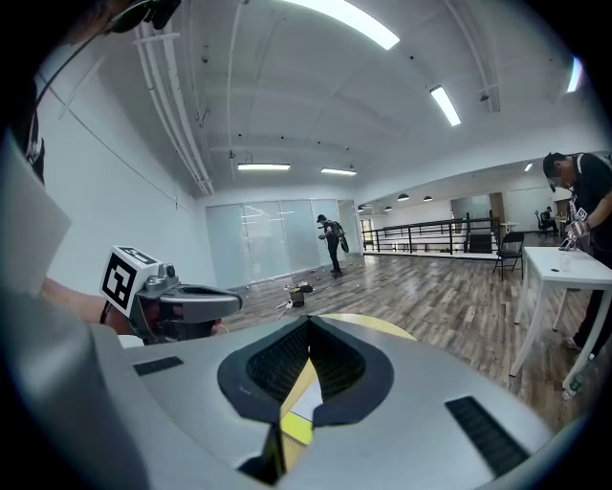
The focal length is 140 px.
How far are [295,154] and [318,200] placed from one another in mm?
1689

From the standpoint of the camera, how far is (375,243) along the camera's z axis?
5608mm

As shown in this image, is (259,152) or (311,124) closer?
(311,124)

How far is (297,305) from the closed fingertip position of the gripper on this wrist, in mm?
2316

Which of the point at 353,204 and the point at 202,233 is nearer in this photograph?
the point at 202,233

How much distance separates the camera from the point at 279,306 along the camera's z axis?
232.1 cm

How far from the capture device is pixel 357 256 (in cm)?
561.3

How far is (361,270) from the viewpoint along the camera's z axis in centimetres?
362.1

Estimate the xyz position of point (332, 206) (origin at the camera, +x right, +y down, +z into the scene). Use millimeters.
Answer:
(795, -1497, 5088)

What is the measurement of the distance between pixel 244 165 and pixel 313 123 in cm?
184.6

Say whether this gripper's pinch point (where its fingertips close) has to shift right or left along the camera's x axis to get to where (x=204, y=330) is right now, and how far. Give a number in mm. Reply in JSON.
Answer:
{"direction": "left", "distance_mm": 150}

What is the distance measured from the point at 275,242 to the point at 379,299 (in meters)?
3.17

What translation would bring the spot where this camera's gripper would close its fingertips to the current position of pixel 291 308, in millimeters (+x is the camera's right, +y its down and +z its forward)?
(-296, 915, 2089)

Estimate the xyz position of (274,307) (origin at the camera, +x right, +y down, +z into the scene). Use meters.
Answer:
(-0.595, 1.011, 2.308)

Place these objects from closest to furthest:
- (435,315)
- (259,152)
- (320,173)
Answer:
(435,315) → (259,152) → (320,173)

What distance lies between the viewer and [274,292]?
3.06m

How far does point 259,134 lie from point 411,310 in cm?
442.2

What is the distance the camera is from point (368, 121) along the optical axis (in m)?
2.69

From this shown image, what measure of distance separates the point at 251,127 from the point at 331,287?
386.0 cm

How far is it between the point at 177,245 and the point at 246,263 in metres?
1.99

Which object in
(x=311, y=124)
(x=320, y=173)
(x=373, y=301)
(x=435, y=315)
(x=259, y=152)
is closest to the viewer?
(x=435, y=315)

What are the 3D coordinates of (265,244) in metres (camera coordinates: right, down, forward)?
(-1.304, -0.093, 4.107)

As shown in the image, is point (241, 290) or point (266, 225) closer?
point (241, 290)

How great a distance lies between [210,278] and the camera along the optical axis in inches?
134.41

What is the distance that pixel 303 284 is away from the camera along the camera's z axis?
10.194ft

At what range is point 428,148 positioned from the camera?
9.210 feet

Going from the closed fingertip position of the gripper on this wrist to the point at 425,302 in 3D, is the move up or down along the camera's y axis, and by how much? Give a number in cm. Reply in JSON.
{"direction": "down", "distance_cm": 67.9}
